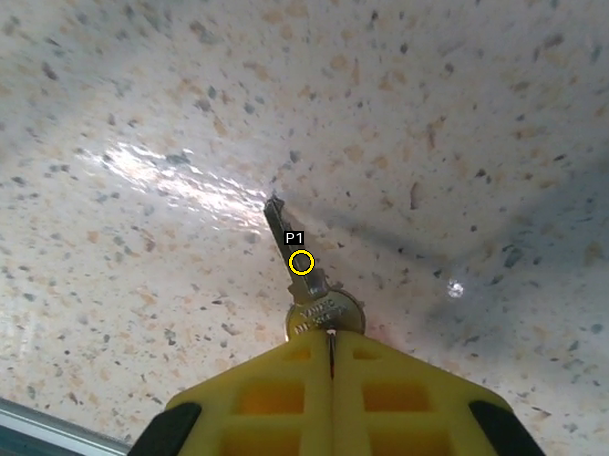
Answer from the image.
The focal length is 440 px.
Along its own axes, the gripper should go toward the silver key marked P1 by 0.3 inches left and 0.5 inches up.
